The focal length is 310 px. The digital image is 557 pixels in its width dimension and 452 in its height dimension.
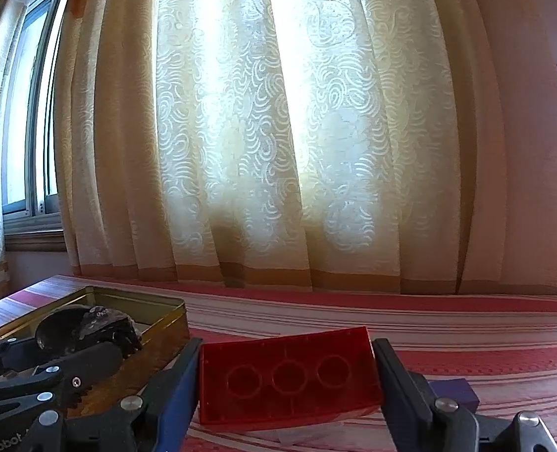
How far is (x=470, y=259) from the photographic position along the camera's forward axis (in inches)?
17.26

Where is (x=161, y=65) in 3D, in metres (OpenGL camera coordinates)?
(-0.211, 0.297, -0.469)

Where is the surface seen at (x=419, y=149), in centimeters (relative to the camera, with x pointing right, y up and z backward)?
(22.4, 12.9, -44.3)

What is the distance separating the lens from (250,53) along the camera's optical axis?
44.1cm

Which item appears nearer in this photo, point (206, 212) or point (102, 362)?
point (102, 362)

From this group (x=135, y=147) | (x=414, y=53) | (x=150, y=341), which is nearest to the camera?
(x=150, y=341)

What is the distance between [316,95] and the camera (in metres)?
0.462

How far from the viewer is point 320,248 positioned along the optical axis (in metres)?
0.505

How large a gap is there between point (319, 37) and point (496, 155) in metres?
0.343

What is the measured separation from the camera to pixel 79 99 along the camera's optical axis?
51.7 centimetres

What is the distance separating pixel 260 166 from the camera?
18.83 inches

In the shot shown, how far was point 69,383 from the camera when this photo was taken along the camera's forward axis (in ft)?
0.331

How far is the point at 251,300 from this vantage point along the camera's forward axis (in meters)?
0.479

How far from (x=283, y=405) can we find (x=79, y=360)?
0.105 meters

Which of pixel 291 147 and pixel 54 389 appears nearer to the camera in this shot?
pixel 54 389

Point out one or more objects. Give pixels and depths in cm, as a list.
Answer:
- red building brick (288,375): 9.6 cm

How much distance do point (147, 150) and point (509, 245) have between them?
668mm

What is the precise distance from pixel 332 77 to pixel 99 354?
0.466 meters
